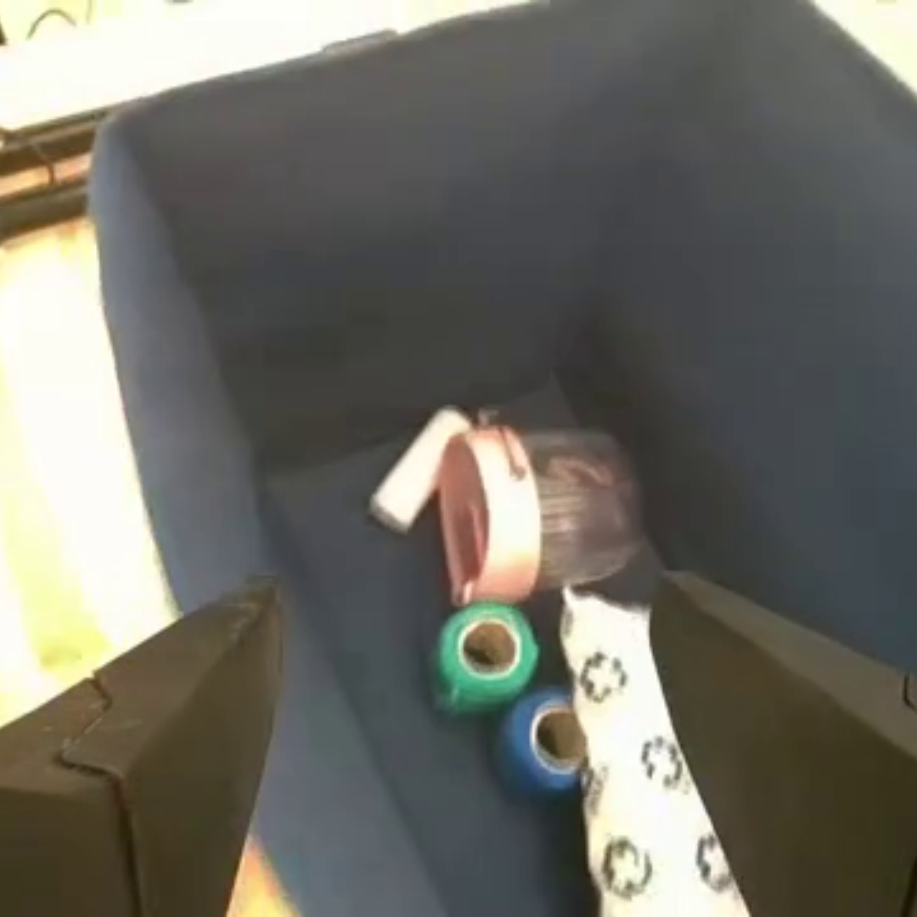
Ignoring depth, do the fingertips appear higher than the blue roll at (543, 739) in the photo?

yes

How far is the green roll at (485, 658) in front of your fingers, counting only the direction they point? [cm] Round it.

26 cm

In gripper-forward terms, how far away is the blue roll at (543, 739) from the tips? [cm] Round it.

23 cm

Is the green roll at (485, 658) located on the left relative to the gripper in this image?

no

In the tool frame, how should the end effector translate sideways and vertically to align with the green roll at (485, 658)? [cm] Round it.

4 cm right and 18 cm down

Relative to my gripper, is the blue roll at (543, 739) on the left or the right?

right

